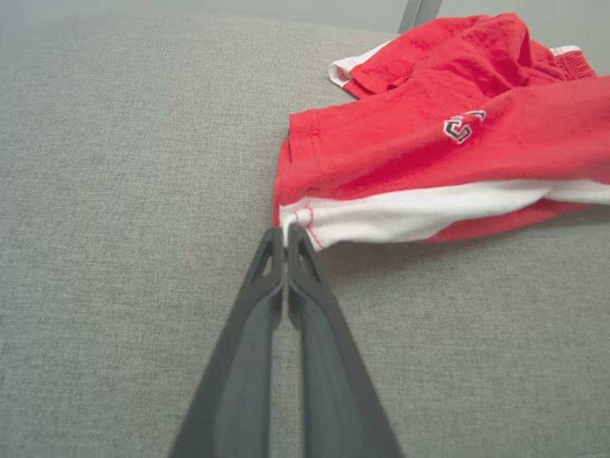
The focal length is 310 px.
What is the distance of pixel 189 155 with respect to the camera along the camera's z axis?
18.4cm

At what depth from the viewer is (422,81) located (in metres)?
0.22

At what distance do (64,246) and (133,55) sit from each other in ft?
0.68

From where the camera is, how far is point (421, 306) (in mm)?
158

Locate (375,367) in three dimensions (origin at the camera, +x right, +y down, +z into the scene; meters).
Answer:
(0.031, 0.061, 0.141)

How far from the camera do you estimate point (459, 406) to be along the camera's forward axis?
141mm

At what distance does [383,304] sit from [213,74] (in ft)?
0.72

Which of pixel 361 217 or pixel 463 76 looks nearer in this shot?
pixel 361 217

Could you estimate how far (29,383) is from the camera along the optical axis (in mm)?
112

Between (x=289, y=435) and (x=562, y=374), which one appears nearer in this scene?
(x=289, y=435)

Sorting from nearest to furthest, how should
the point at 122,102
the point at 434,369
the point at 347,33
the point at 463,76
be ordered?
the point at 434,369 → the point at 122,102 → the point at 463,76 → the point at 347,33

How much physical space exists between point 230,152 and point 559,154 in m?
0.18

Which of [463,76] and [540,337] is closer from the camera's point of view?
[540,337]

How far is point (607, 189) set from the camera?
7.23 inches

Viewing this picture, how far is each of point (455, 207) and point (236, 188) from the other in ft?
0.37

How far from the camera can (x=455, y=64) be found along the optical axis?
227 millimetres

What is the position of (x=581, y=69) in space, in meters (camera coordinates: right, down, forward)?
(0.251, -0.146, 0.291)

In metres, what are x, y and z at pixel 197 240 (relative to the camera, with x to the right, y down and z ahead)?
(-0.054, 0.006, 0.153)

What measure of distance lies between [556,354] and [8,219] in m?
0.28

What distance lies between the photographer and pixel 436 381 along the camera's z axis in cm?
14.4

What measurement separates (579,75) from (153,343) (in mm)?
401

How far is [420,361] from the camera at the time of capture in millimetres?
146

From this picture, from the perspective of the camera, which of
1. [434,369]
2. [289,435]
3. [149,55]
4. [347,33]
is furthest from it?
[347,33]
